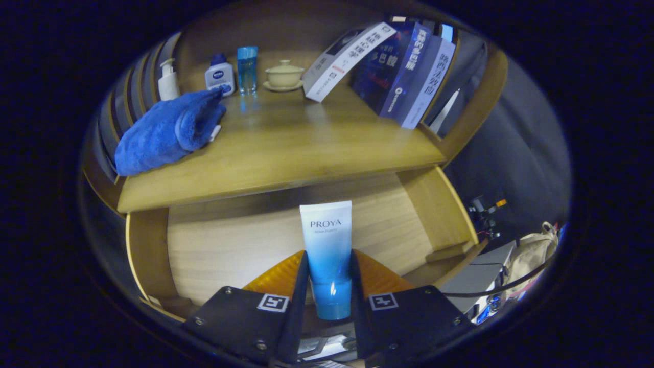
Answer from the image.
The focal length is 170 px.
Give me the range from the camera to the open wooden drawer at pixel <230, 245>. 22cm
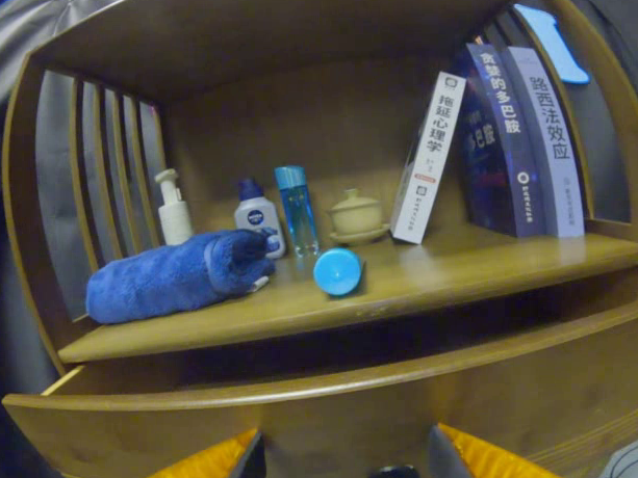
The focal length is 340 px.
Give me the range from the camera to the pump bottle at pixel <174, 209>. 46cm
